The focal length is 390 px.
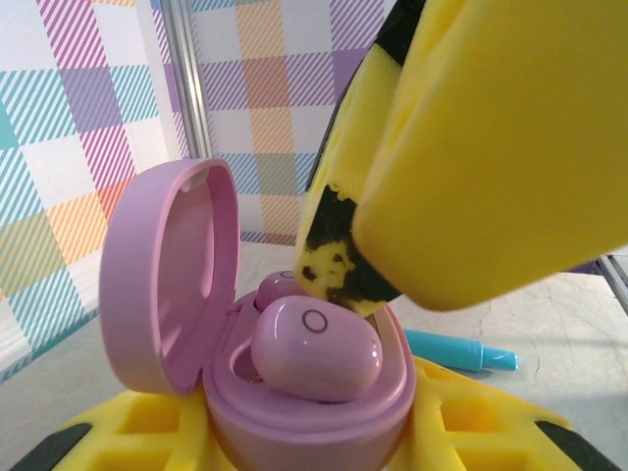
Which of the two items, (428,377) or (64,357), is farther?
(64,357)

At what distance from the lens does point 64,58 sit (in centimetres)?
53.8

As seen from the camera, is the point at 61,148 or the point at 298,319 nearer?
the point at 298,319

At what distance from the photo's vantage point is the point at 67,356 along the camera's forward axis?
0.495 meters

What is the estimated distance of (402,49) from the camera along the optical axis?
87 mm

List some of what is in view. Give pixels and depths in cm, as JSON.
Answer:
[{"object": "open purple charging case", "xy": [167, 285], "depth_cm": 7.2}]

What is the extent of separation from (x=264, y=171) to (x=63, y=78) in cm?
37.5

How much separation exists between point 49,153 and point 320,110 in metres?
0.435

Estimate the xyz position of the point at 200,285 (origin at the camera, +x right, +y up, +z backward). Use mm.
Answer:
(-24, -11, -86)

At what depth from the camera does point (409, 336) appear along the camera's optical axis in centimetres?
43.2

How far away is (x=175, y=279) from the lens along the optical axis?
75 mm

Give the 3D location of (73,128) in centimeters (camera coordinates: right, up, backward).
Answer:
(-34.4, 15.9, -55.8)

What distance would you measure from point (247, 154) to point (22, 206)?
408 millimetres

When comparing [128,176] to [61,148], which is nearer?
[61,148]

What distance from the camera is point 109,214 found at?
62.8 cm

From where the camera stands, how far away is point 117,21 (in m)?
0.614

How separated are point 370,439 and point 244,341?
0.097 feet

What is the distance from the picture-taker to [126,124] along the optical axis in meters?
0.647
